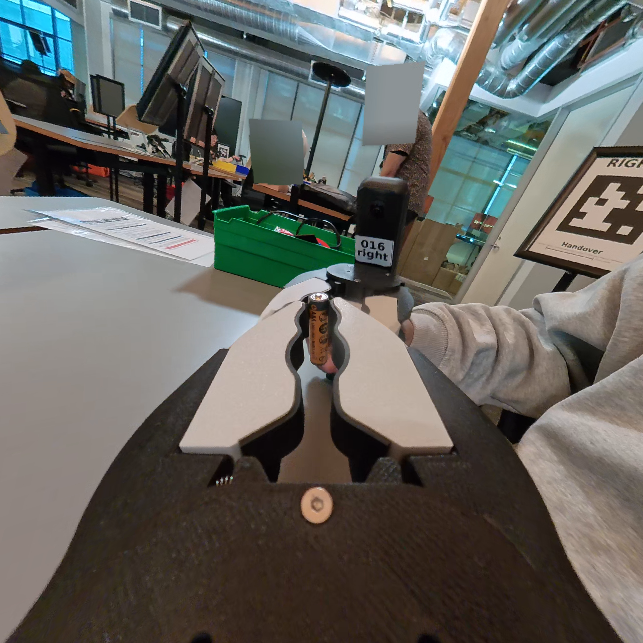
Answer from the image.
**Question:** Quick one: depth of the bench at pixel (104, 330)? Roughly is fine.
**Answer:** 277 mm.

**Question:** how far past point (228, 534) is point (444, 108), depth-wise
Roughly is fine.
**Answer:** 2250 mm.

**Question:** How far do you reckon the battery at pixel (319, 332) is from point (228, 534)? Roughly is fine.
**Answer:** 99 mm.

**Question:** What's the depth to the battery at pixel (319, 332)? Roughly is fine.
**Answer:** 140 mm.

